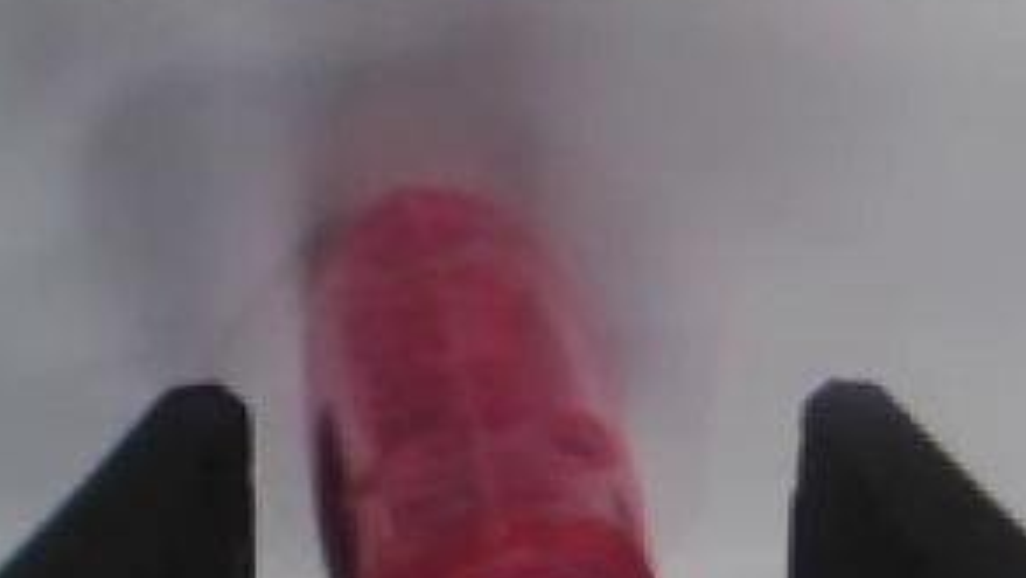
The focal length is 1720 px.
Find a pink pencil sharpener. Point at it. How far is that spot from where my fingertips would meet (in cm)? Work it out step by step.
Where the fingertips would meet: at (528, 513), depth ≈ 12.0 cm
Pink pencil sharpener: at (474, 499), depth ≈ 9.9 cm
Ahead = object depth - fingertip depth = 9.9 - 12.0 = -2.1 cm
Right of the fingertips ≈ -0.3 cm
Down from the fingertips ≈ -0.7 cm
Straight-line distance = √(ahead² + right² + down²) = √((-2.1)² + (-0.3)² + (-0.7)²) = 2.2 cm
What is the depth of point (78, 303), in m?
0.123
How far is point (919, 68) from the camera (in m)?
0.127
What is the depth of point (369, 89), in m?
0.119
